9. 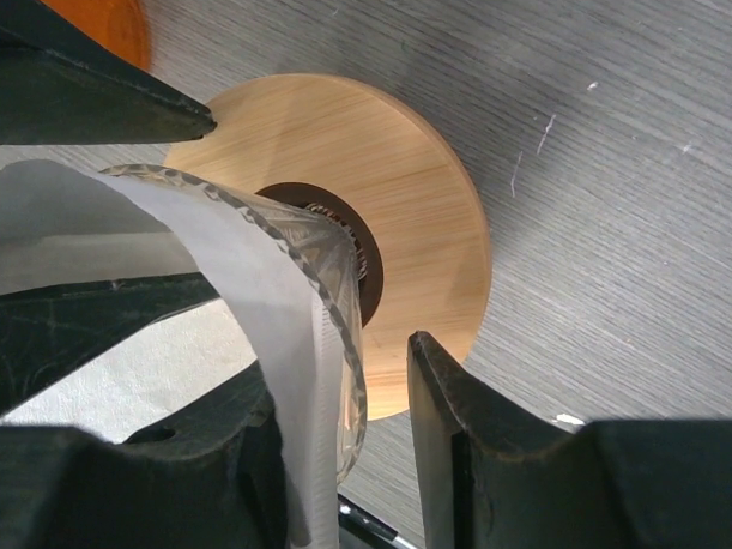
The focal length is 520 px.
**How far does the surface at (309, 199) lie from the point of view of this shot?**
16.0 cm

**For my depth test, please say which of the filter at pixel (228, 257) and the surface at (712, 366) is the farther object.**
the surface at (712, 366)

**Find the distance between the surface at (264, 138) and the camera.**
15.8 cm

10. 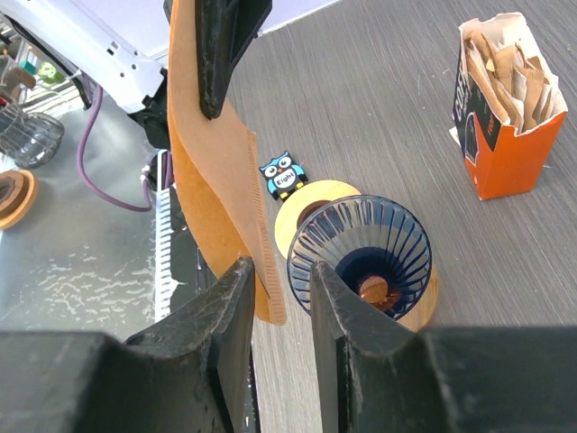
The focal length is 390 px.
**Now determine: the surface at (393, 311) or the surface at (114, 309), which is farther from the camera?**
the surface at (114, 309)

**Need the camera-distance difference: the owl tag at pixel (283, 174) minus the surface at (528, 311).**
15.7 cm

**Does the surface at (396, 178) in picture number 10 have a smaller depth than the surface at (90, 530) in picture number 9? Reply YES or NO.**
NO

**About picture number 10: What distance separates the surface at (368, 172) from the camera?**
51.2 cm

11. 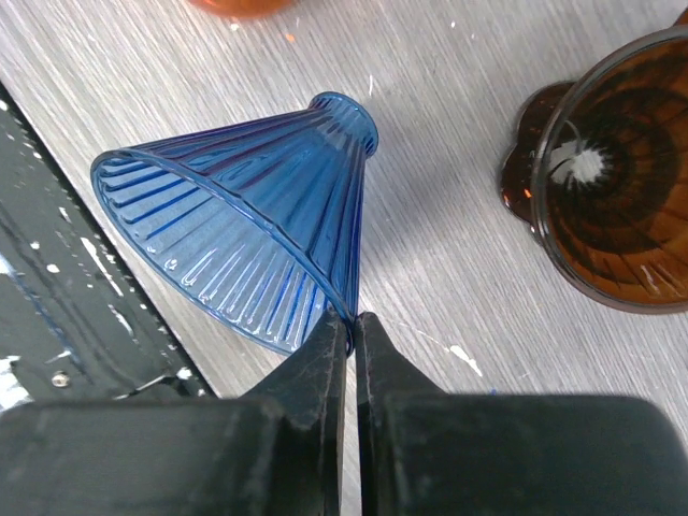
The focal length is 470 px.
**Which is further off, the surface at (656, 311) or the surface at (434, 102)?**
the surface at (434, 102)

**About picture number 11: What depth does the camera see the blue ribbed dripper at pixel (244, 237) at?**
17.9 cm

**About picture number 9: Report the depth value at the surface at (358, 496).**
34.8 cm

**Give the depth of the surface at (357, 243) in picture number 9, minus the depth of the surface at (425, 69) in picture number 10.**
-39.4 cm

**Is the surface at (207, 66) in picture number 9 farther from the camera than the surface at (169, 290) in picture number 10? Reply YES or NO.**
NO

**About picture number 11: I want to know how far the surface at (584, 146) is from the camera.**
24.3 cm

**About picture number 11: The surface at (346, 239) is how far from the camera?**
13.8 cm

